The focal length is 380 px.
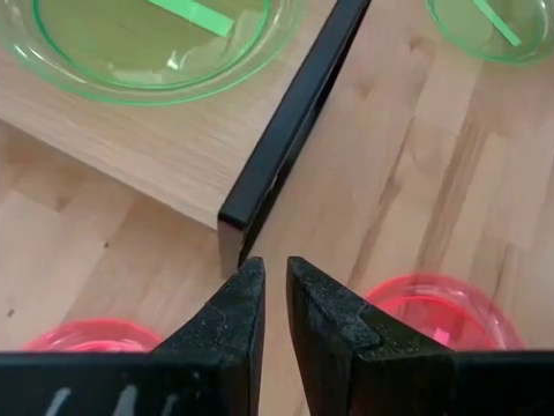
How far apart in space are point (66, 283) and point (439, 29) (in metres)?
0.431

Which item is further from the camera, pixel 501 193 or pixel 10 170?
pixel 501 193

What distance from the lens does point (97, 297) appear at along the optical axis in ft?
0.899

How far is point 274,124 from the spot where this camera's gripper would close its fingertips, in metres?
0.062

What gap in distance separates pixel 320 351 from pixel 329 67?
0.119 meters

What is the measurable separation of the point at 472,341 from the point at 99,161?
1.007ft

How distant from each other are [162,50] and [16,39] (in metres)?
0.071

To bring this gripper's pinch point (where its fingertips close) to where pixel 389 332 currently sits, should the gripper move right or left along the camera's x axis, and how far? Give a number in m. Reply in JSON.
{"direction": "right", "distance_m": 0.017}

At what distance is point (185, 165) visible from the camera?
0.167m

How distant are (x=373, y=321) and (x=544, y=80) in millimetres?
451

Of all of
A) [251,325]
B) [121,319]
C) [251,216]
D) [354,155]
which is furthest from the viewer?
[354,155]

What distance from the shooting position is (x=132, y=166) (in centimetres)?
16.4

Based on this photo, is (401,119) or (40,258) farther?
(401,119)

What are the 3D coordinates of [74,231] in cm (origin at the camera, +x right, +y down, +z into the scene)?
(-16.2, 1.9, 28.5)

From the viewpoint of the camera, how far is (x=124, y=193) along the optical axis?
30.0 centimetres

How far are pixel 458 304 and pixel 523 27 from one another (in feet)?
1.028

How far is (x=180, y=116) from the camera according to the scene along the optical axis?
175 mm

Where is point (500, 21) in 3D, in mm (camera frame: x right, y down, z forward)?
(238, -200, 419)

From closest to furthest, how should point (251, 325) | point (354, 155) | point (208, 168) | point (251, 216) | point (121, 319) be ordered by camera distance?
point (251, 325), point (251, 216), point (208, 168), point (121, 319), point (354, 155)

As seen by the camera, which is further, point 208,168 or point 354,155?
point 354,155

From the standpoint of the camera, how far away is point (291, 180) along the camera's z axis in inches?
12.93

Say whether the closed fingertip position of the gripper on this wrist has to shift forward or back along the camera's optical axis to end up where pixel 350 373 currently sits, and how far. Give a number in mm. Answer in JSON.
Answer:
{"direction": "back", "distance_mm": 47}

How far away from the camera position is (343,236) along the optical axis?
1.053ft

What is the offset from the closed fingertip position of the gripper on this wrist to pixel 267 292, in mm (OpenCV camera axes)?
(-10, 47, 187)

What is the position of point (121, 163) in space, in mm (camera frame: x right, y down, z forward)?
(-70, -20, 163)

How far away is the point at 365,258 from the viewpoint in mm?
318

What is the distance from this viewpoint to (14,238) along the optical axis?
276 mm
